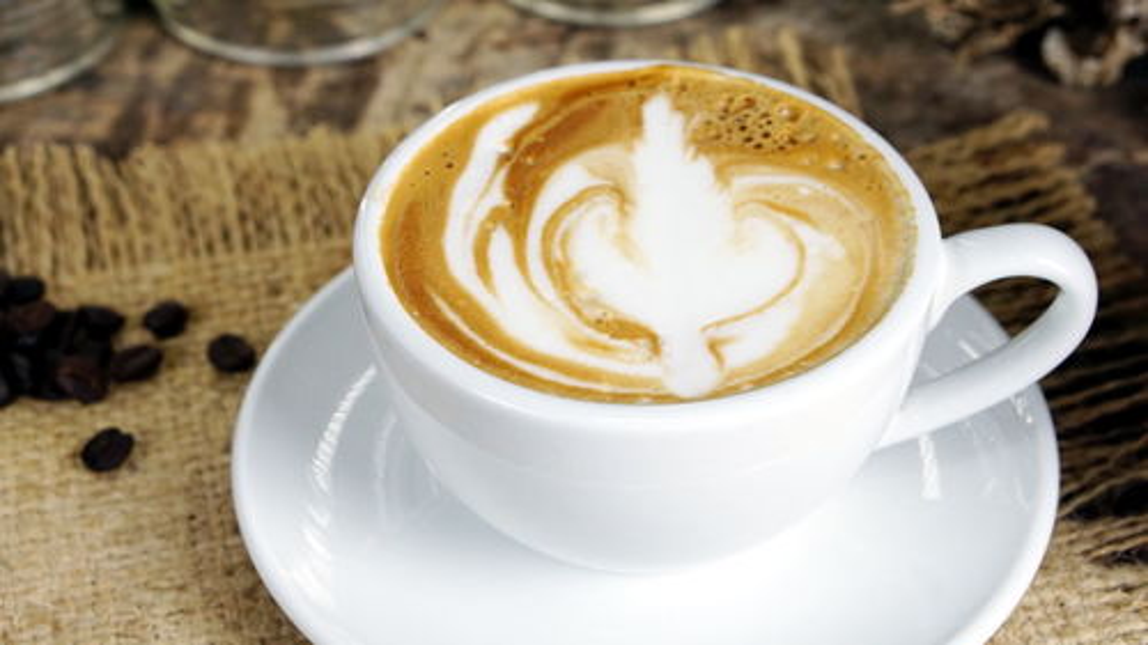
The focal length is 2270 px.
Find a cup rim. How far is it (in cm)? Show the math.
Position in the image: (630, 414)
Endpoints: (354, 272), (933, 281)
Apparent size = sqrt((933 - 354)^2 + (281 - 272)^2) = 579 px
True size: about 9.4 cm
Depth = focal length * true size / apparent size = 2270 * 9.4 / 579 = 36.9 cm
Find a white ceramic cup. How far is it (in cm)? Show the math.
Position in the image: (706, 441)
Endpoints: (409, 434), (1084, 331)
Apparent size = sqrt((1084 - 409)^2 + (434 - 331)^2) = 683 px
True size: about 11.2 cm
Depth = focal length * true size / apparent size = 2270 * 11.2 / 683 = 37.2 cm
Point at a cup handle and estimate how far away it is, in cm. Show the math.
Position in the image: (1020, 350)
Endpoints: (882, 446), (1064, 235)
Apparent size = sqrt((1064 - 882)^2 + (446 - 235)^2) = 279 px
True size: about 4.8 cm
Depth = focal length * true size / apparent size = 2270 * 4.8 / 279 = 39.1 cm
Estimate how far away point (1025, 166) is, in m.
0.52
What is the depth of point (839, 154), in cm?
40.0
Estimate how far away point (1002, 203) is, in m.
0.51
